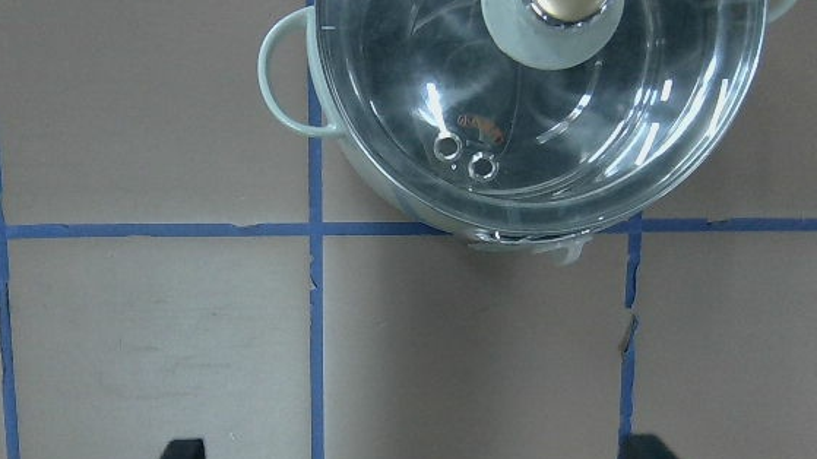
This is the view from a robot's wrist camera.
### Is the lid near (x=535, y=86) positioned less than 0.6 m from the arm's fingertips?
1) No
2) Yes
2)

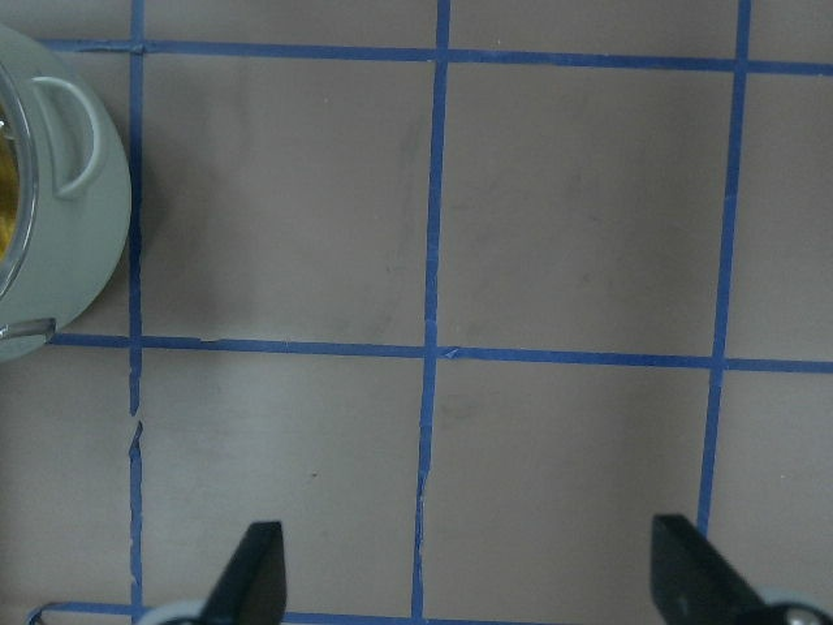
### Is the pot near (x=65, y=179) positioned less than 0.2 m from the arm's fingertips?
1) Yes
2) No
2)

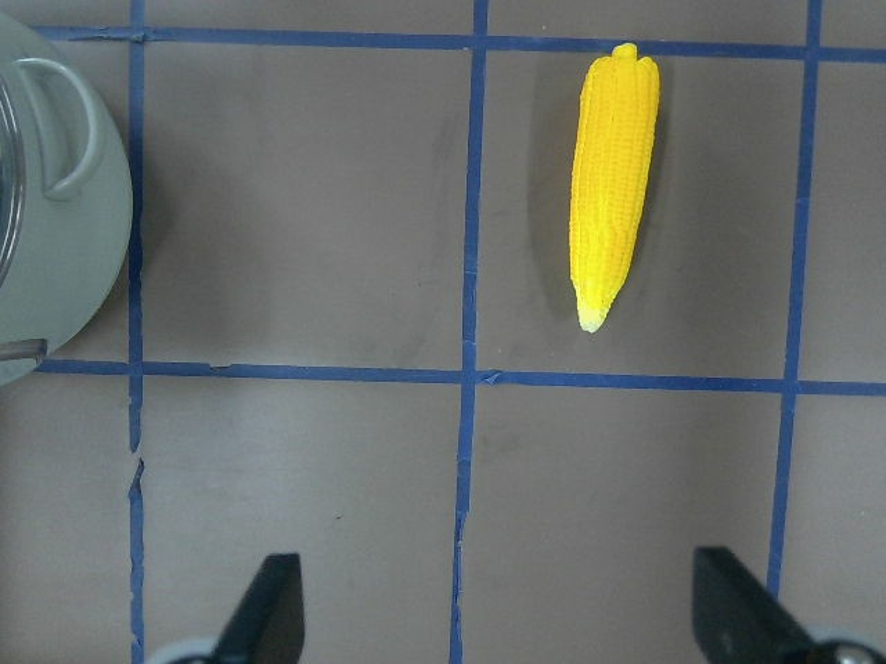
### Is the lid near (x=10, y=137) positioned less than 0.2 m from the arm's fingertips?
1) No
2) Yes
1)

